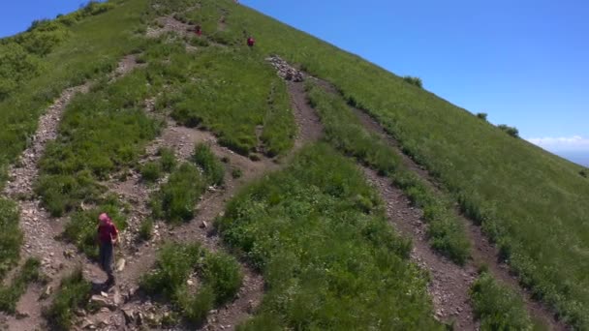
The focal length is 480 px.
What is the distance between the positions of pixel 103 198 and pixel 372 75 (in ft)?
91.0

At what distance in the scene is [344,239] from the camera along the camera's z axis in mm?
14734

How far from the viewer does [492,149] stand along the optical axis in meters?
30.0

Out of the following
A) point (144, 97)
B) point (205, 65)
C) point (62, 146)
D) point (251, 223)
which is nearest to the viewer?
point (251, 223)

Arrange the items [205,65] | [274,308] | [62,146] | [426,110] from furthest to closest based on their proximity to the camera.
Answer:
[426,110] > [205,65] > [62,146] > [274,308]

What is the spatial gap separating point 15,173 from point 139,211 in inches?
182

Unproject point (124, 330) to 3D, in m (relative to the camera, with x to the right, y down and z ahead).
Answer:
(-3.92, 3.81, 11.01)

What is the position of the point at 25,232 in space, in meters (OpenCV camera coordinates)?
(-7.33, 1.83, 13.02)

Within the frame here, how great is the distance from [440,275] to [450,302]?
111 cm

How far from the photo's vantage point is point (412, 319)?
41.0 feet

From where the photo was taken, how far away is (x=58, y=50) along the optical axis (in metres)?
31.2

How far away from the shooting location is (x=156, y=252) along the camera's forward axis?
43.6ft

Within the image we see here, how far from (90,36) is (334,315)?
30.5 metres

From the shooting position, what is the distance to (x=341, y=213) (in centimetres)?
1612

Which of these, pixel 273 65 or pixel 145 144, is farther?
pixel 273 65

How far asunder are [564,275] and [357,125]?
38.5ft

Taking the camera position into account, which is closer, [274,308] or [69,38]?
[274,308]

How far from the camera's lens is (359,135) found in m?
22.8

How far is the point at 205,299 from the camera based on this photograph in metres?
11.6

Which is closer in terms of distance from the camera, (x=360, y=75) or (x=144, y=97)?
(x=144, y=97)

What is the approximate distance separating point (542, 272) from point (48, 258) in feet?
51.0

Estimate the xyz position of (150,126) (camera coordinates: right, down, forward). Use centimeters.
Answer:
(-577, -157, 1917)

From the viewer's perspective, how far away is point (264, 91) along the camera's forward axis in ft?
84.5
